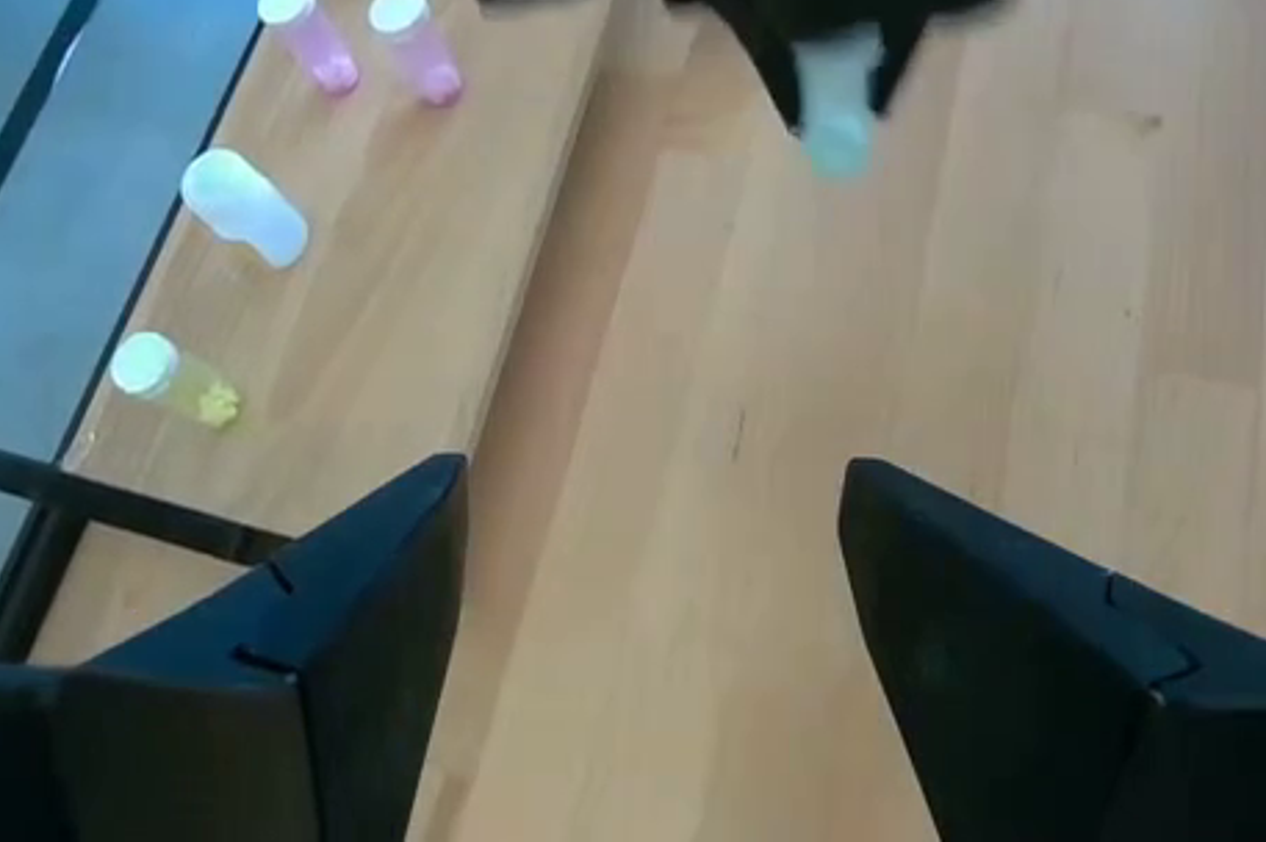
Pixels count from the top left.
Query: How much does the white bottle at pixel x=231, y=195 measure along its longest side?
[1] 6.6 centimeters
[2] 11.8 centimeters
Result: [1]
Query: Distance of the white bottle at pixel x=231, y=195 relative to the yellowish bottle at pixel x=159, y=375?
[1] 14.1 centimeters
[2] 8.6 centimeters
[3] 38.2 centimeters
[4] 23.2 centimeters
Result: [2]
Query: Give your best guess for how wide the white bottle at pixel x=231, y=195 is.
[1] 2.1 centimeters
[2] 5.5 centimeters
[3] 3.4 centimeters
Result: [3]
